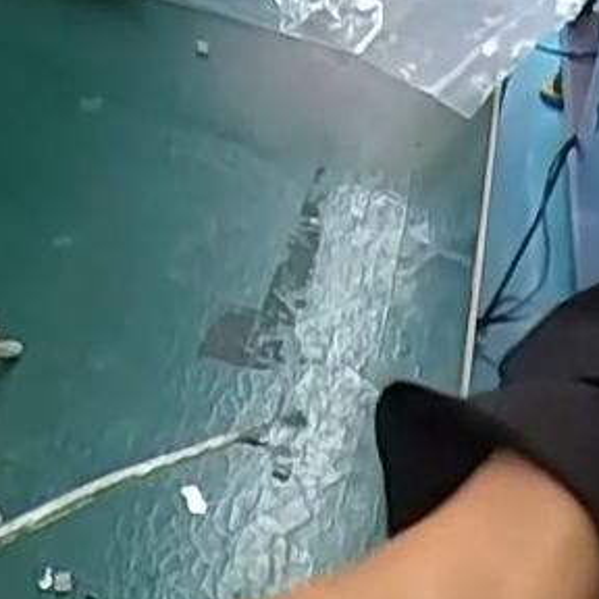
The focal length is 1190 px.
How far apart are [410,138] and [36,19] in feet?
0.71

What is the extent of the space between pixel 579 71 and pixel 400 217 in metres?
1.46

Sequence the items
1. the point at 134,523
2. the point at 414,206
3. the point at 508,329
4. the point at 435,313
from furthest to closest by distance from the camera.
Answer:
the point at 508,329 → the point at 414,206 → the point at 435,313 → the point at 134,523

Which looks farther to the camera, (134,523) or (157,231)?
(157,231)

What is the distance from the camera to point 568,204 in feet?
5.66

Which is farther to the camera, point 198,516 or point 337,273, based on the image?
point 337,273

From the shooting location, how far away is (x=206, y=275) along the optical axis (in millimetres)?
441

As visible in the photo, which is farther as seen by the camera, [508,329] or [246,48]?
[508,329]

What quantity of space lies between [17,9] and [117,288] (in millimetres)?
237

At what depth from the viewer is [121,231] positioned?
0.46 m

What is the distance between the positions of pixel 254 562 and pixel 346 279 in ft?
0.44

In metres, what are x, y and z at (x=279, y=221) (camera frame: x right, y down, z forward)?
(-0.008, -0.031, 0.467)

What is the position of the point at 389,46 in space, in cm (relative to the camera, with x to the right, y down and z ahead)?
(3.9, -10.8, 50.7)

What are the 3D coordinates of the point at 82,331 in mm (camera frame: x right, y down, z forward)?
(-76, 11, 415)

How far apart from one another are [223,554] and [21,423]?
0.08 meters

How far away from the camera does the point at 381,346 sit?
416 millimetres

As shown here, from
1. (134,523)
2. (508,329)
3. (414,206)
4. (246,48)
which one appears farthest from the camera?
(508,329)

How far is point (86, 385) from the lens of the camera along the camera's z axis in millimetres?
397

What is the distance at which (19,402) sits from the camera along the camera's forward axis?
1.282ft

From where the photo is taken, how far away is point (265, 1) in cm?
53.7

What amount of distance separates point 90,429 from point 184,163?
0.501ft

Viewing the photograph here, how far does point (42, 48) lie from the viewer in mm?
585

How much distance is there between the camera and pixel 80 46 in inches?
23.08
